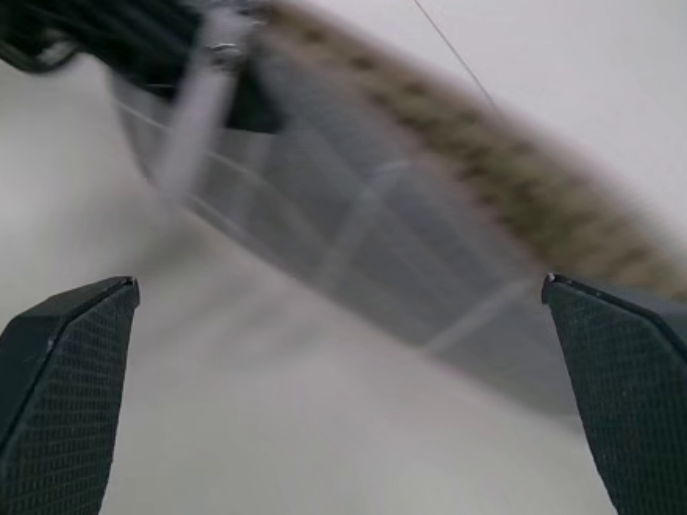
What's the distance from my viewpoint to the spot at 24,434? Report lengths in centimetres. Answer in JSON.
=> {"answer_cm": 5.9}
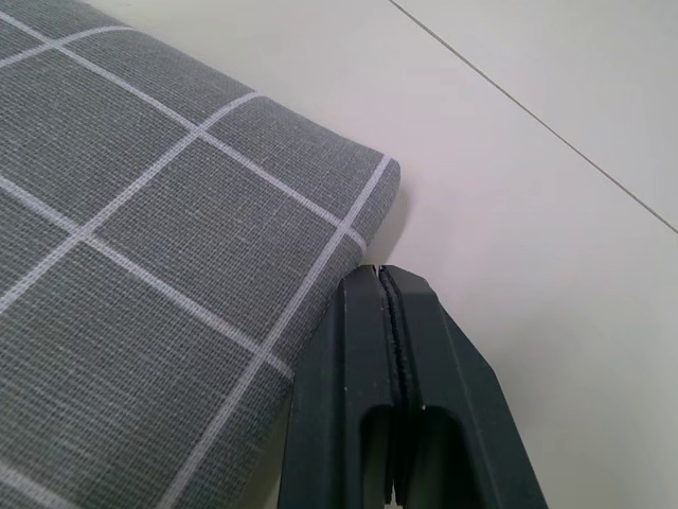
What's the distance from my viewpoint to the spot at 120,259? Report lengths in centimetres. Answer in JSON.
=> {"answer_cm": 7.7}
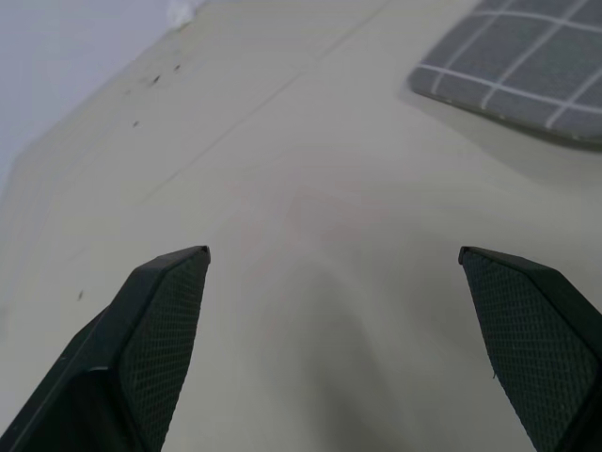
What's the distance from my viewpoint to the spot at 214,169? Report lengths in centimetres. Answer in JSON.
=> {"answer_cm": 25.3}
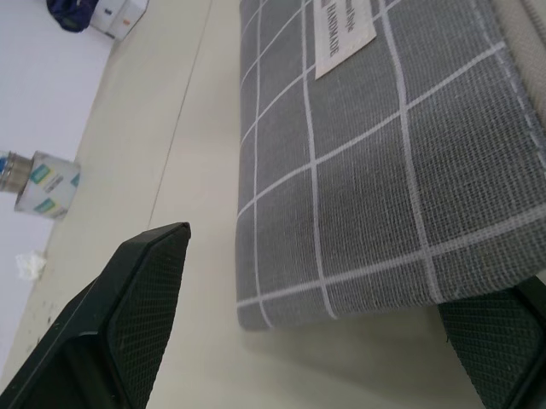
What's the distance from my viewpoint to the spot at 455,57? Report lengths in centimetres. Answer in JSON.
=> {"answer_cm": 7.4}
